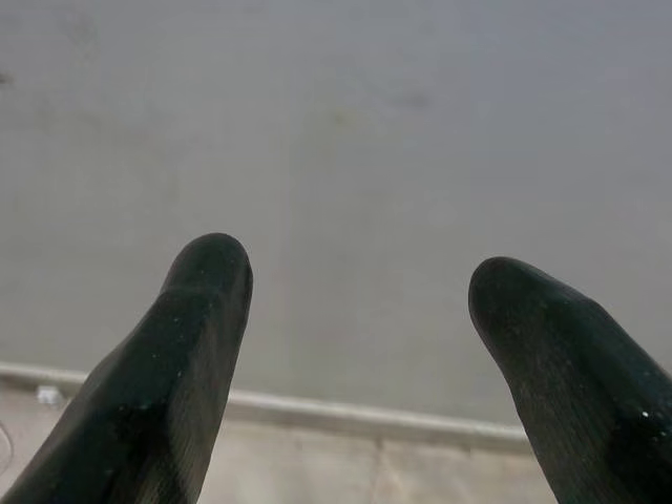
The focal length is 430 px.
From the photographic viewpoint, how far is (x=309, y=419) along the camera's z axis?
776 mm

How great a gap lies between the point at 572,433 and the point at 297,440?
0.790 m

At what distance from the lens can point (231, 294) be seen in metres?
0.083

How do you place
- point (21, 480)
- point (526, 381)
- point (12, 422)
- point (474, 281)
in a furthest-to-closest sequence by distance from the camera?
point (12, 422)
point (474, 281)
point (526, 381)
point (21, 480)

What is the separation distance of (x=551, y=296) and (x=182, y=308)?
0.213 ft

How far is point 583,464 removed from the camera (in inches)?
2.52

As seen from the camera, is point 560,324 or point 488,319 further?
point 488,319

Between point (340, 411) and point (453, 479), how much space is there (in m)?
0.238

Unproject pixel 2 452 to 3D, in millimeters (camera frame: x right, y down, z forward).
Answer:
(-572, 336, 721)

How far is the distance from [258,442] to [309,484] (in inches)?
4.54

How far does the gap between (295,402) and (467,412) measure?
299 mm

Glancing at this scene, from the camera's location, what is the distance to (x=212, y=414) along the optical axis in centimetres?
7.3

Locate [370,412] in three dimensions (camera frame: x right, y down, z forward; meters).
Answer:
(0.052, 0.281, 0.756)

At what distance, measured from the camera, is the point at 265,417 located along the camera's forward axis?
2.572 feet

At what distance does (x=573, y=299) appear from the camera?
0.245ft

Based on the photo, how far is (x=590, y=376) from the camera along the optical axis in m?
0.063

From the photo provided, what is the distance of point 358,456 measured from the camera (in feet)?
2.539

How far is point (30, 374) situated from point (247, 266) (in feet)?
2.849

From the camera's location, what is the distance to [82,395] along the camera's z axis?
6.1cm

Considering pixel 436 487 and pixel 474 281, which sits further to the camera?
pixel 436 487

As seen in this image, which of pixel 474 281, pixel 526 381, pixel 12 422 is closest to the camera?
pixel 526 381

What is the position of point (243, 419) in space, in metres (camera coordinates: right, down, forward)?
(-0.181, 0.309, 0.792)

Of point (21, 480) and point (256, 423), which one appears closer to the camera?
point (21, 480)
